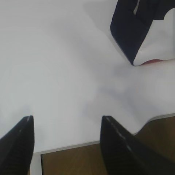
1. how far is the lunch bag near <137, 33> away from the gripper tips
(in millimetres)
335 mm
